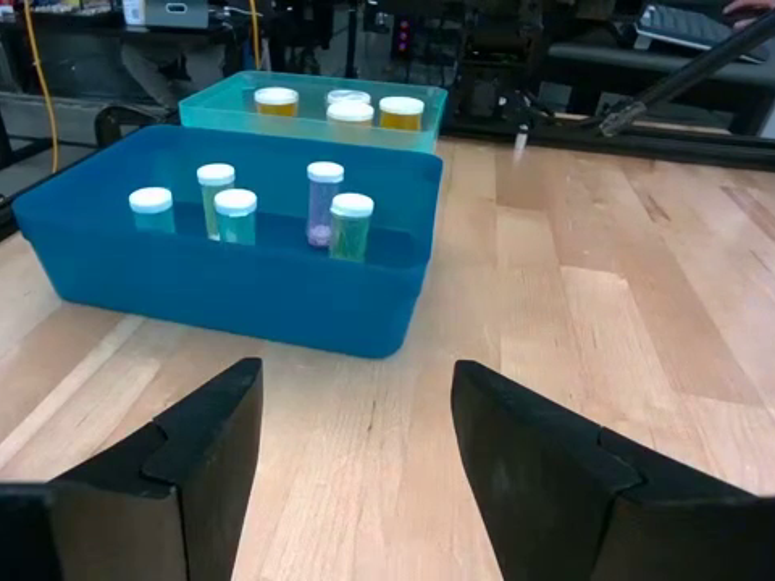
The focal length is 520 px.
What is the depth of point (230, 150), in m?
0.452
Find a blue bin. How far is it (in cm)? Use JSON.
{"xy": [268, 291], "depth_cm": 30.0}
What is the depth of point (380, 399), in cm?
28.9
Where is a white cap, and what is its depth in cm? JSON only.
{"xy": [150, 200], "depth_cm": 33.8}
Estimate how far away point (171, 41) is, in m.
1.715
